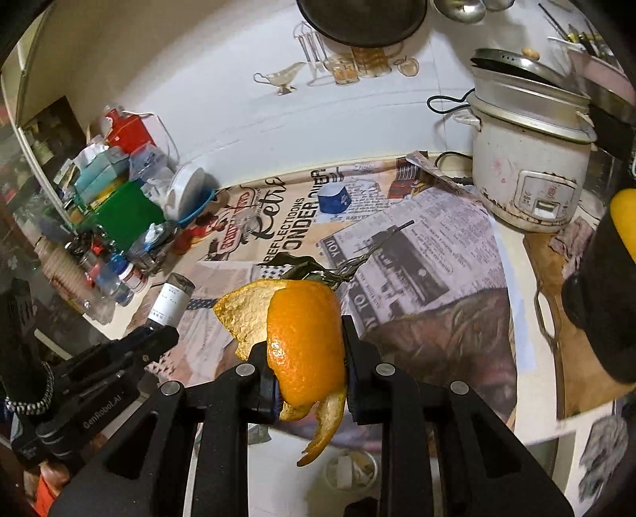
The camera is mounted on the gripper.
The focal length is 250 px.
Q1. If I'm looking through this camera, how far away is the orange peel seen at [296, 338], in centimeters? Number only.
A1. 8.3

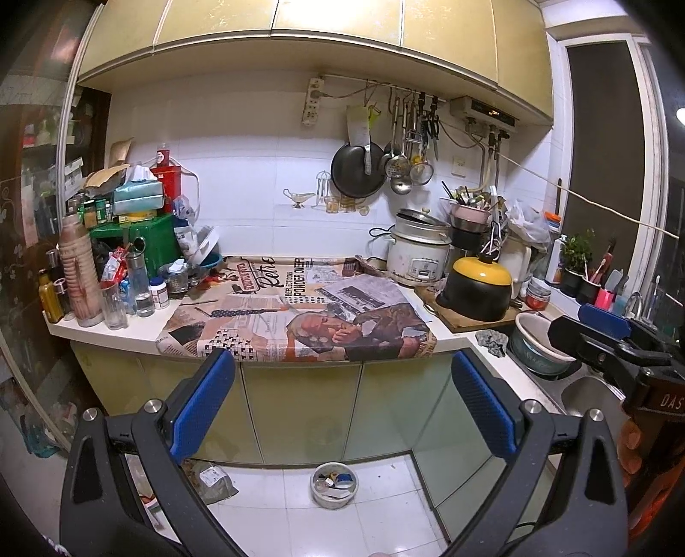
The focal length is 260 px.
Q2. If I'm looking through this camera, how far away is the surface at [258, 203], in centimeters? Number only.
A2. 100.1

